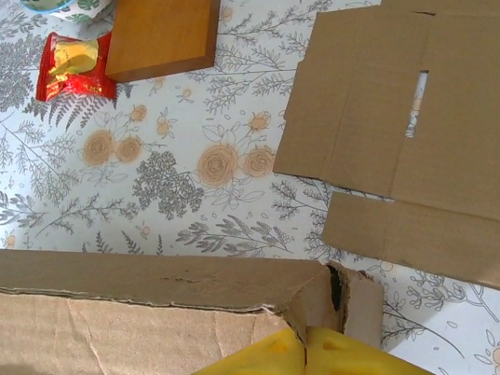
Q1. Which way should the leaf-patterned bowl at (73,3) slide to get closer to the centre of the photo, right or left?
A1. right

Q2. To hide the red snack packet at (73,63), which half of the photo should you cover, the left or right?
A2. left

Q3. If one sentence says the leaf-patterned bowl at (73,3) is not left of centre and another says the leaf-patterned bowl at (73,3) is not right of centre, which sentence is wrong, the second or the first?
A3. the first

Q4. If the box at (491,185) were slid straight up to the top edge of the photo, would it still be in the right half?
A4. yes

